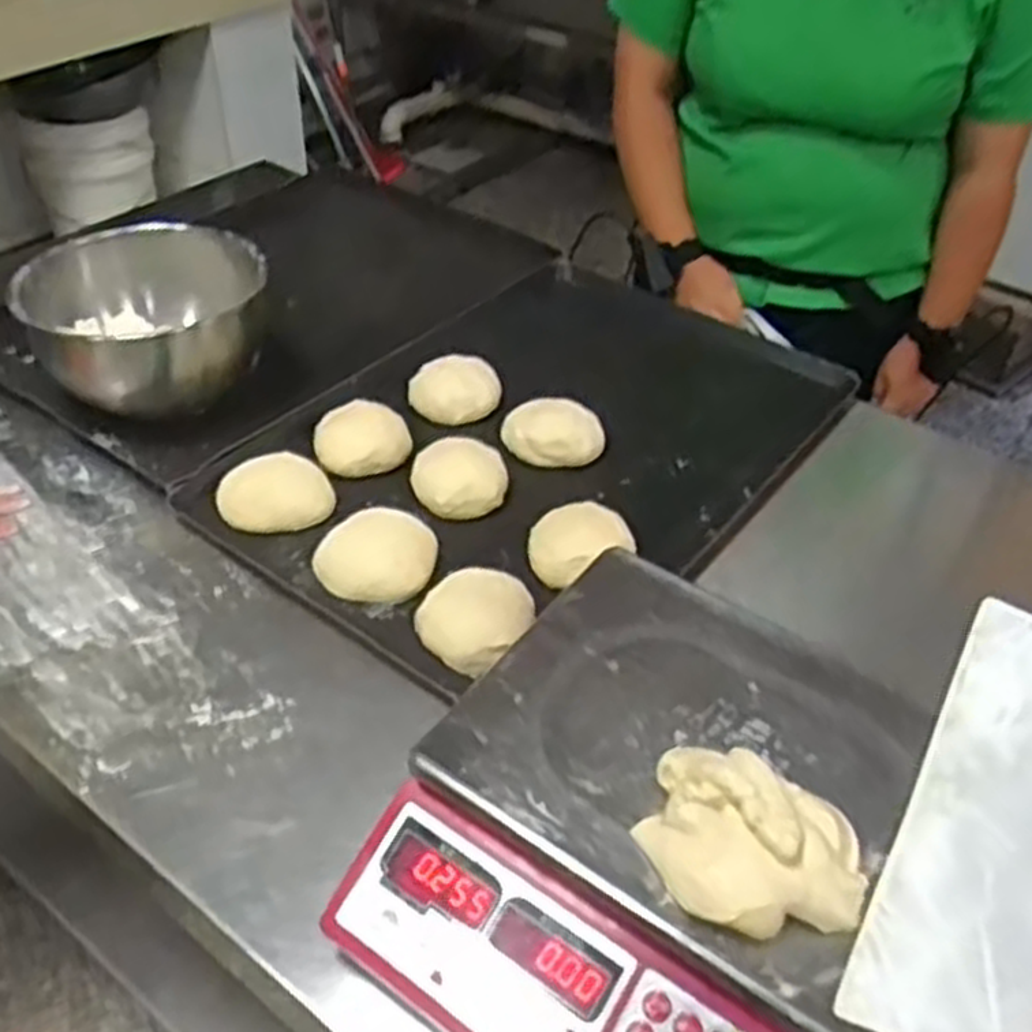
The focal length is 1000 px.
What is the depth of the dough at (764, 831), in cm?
51.2
